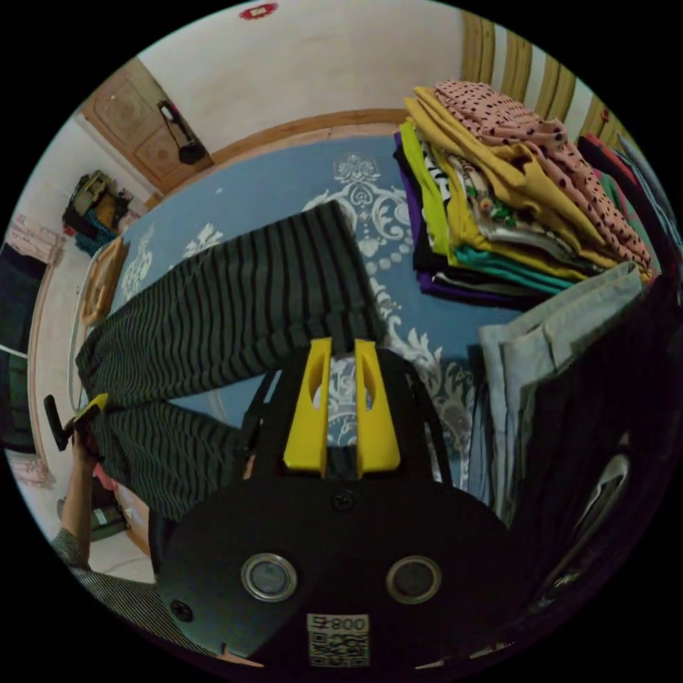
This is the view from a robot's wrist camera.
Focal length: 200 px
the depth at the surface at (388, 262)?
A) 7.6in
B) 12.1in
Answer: B
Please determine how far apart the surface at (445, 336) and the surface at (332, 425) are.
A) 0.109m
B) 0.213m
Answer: B
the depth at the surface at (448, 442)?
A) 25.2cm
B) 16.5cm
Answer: A
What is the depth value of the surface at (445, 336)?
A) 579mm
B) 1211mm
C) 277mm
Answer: C
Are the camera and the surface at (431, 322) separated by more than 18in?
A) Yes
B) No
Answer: B
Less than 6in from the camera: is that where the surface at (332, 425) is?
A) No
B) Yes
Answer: A
